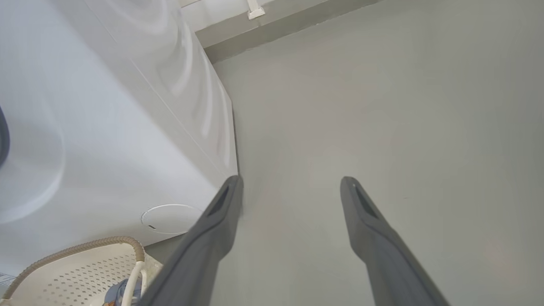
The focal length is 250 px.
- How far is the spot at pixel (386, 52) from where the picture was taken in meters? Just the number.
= 0.760
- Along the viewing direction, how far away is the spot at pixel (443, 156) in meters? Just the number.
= 0.477
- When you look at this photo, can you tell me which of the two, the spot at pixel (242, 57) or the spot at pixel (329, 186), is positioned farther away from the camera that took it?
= spot at pixel (242, 57)
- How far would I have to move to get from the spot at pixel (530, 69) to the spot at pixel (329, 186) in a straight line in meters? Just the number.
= 0.561
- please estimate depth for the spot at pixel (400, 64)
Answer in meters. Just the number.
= 0.699
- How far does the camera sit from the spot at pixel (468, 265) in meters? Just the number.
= 0.348
